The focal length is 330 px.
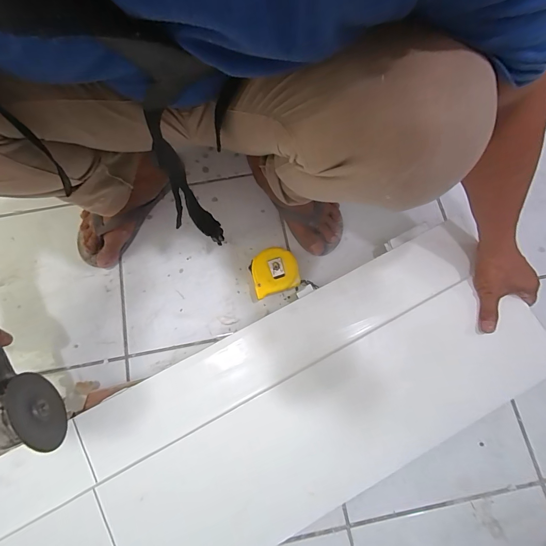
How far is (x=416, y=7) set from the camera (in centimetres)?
18.5

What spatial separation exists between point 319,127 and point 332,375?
358mm

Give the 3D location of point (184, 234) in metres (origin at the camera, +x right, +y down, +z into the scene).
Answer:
(-0.160, -0.069, 0.601)

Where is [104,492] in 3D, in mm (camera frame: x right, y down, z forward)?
(-224, 292, 443)

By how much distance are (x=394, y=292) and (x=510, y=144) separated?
0.25 meters

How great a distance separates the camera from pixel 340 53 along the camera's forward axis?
224 mm

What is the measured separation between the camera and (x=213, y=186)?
0.62m

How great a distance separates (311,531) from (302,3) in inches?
23.35

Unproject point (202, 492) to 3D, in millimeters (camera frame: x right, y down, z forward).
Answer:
(-97, 299, 454)

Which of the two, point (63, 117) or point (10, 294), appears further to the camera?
point (10, 294)

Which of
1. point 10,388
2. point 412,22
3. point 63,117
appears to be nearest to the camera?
point 412,22

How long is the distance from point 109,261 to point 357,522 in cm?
56.4

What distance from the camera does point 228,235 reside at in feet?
1.98

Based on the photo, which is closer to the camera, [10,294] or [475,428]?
[475,428]

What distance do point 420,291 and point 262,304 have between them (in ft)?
0.84

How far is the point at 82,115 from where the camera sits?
347mm

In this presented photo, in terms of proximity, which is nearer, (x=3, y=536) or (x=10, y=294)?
(x=3, y=536)

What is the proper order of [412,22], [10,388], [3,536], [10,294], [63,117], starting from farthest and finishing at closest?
[10,294], [3,536], [10,388], [63,117], [412,22]

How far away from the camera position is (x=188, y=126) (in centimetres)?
44.3

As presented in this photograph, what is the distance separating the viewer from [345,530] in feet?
1.57

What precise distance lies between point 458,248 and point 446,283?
0.202 ft

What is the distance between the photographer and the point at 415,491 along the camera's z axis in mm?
491

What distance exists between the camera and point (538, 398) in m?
0.51
